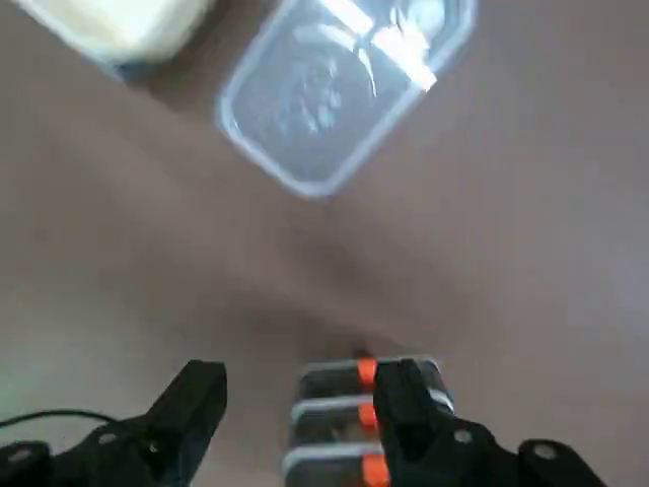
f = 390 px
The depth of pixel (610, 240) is thirty-two centimetres.
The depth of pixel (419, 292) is thirty-four centimetres.
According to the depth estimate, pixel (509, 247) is thirty-three centimetres from the camera.
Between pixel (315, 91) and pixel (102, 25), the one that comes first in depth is pixel (102, 25).
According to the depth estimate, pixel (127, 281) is thirty-five centimetres from the camera.
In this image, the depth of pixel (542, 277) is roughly thirty-three centimetres.
